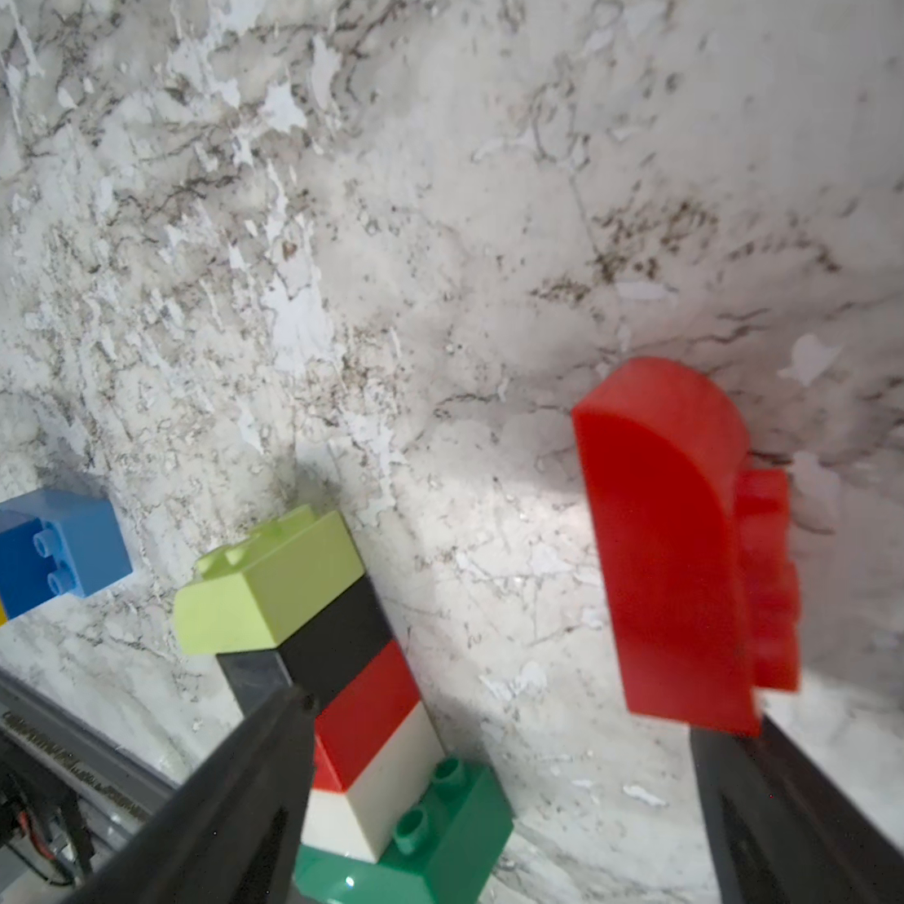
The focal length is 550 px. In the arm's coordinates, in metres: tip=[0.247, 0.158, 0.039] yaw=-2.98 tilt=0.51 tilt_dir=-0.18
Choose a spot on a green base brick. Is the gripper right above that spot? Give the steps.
Green base brick: at (449, 834)
Where the gripper would land: (566, 605)
Gap right in the image ≈ -0.021 m
Gap up in the image ≈ -0.057 m
Image right, in the arm's axes = (cos(yaw), sin(yaw)) = (cos(-2.98), sin(-2.98)) = (-0.987, -0.161)
Image up, in the arm's axes = (-sin(yaw), cos(yaw)) = (0.161, -0.987)
Move = gap right * image right + gap up * image up = -0.021 * (-0.987, -0.161) + (-0.057) * (0.161, -0.987) = (0.012, 0.060) m
New position = tip + move = (0.247, 0.158) + (0.012, 0.060) = (0.259, 0.218) m
Distance to move = sqrt(0.012^2 + 0.060^2) = 0.061 m
Lined up (within 0.02 m)? 0.061 >= 0.02, so no
